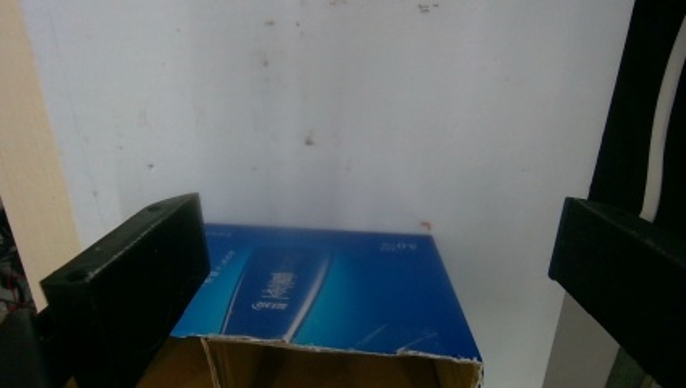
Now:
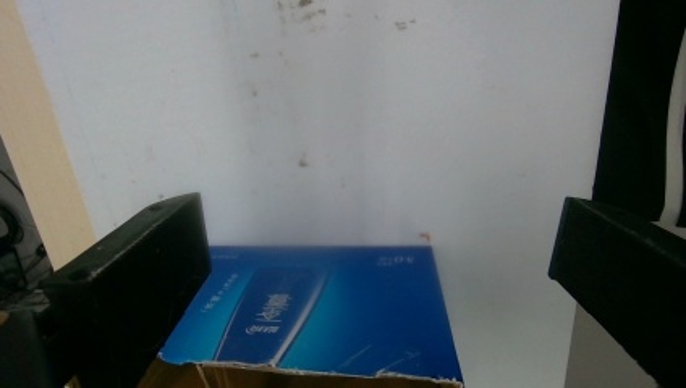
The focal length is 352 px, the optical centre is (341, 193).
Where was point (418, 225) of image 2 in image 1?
[420, 213]
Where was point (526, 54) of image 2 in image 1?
[542, 50]
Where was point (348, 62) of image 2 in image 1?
[367, 40]
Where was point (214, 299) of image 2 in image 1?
[213, 275]
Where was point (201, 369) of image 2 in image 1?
[206, 343]
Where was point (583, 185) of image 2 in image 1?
[581, 183]
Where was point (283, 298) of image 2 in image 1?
[288, 276]
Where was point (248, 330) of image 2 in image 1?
[254, 306]
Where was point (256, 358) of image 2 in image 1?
[267, 333]
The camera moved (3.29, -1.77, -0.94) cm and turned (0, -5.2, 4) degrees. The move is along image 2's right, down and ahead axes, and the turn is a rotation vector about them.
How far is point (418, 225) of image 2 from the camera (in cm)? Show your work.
In image 1: (420, 213)
Lens distortion: small
Without the rotation = (420, 213) rotated by (0, 5.2, -4) degrees = (456, 207)
Shift in x = 456 − 418 = 38 px
Pixels from centre = 456 − 341 = 115 px
Depth = (focal length × move right − pixels from centre × move ahead) ÷ shift = (352 × 3.29 − 115 × (-0.94)) ÷ 38 = (1158.08 − (-108.1)) ÷ 38 = 1266.18 ÷ 38 = 33.3 cm
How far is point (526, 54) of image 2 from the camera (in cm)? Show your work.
In image 1: (542, 50)
Lens distortion: small
Without the rotation = (542, 50) rotated by (0, 5.2, -4) degrees = (575, 26)
Shift in x = 575 − 526 = 49 px
Pixels from centre = 575 − 341 = 234 px
Depth = (focal length × move right − pixels from centre × move ahead) ÷ shift = (352 × 3.29 − 234 × (-0.94)) ÷ 49 = (1158.08 − (-219.96)) ÷ 49 = 1378.04 ÷ 49 = 28.1 cm
